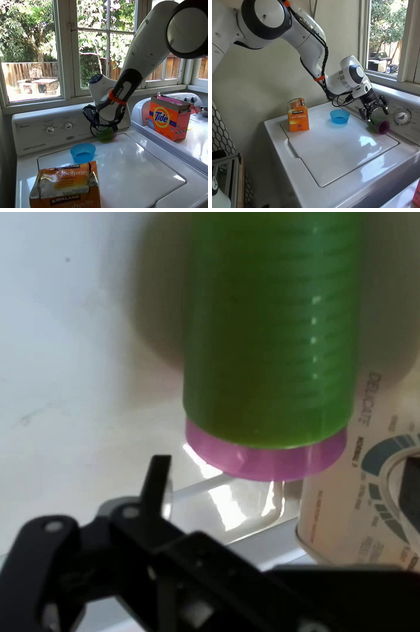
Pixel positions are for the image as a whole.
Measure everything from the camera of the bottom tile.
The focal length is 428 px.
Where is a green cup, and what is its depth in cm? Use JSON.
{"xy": [272, 340], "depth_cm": 14.9}
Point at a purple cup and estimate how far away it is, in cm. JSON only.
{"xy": [265, 460], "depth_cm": 17.3}
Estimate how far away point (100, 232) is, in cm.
16.1
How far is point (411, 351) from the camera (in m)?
0.174
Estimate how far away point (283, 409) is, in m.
0.159
